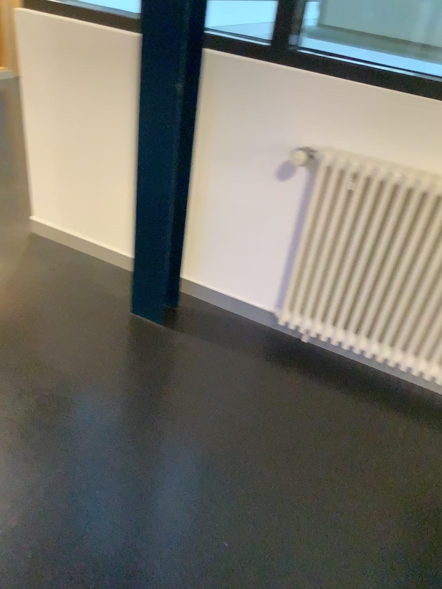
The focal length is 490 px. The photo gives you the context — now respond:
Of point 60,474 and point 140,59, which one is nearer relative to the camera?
point 60,474

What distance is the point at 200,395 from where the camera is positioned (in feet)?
5.92

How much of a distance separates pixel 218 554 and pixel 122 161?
1626mm

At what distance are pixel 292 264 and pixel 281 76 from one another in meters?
0.71

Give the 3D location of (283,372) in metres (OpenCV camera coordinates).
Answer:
(0.26, 0.34, 1.98)

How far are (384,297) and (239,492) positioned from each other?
0.87 m

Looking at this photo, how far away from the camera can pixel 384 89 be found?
5.16 ft

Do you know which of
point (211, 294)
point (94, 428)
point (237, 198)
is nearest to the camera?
point (94, 428)

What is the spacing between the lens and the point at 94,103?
212 centimetres

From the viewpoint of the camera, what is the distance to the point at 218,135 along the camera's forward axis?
1914mm

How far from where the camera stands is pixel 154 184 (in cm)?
185

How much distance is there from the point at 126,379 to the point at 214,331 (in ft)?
1.57

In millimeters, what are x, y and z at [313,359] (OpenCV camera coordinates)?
(395, 301, 2078)

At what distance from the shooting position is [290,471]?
1.59 metres

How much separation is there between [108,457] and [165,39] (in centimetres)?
132

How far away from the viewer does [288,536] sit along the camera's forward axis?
4.59 feet

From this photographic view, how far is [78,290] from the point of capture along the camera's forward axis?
2.25 m

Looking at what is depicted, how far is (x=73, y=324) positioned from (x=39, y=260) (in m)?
0.57

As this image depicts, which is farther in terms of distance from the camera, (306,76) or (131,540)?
(306,76)

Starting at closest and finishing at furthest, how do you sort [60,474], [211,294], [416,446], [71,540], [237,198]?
[71,540] → [60,474] → [416,446] → [237,198] → [211,294]

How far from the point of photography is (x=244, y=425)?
1716 mm

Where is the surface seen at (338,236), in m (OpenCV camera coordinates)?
(0.44, -0.19, 1.81)

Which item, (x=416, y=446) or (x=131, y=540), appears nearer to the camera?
(x=131, y=540)
